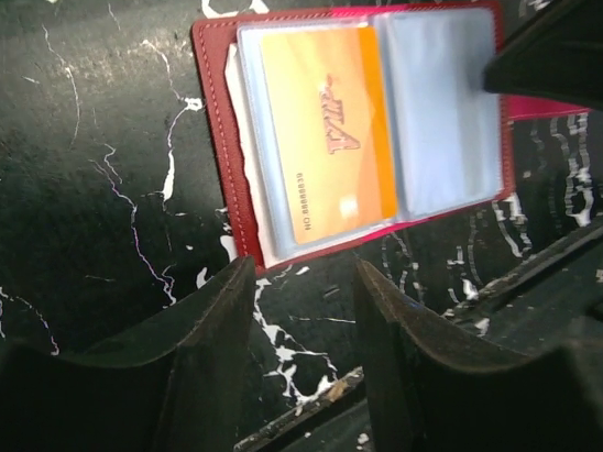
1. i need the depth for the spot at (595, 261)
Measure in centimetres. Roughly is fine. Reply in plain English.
The distance between the lens and the spot at (595, 261) is 30 cm.
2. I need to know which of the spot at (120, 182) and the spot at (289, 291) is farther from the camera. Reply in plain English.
Measured from the camera, the farther of the spot at (120, 182) and the spot at (289, 291) is the spot at (289, 291).
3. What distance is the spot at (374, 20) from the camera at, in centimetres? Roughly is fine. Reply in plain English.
The camera is separated from the spot at (374, 20) by 19 cm.
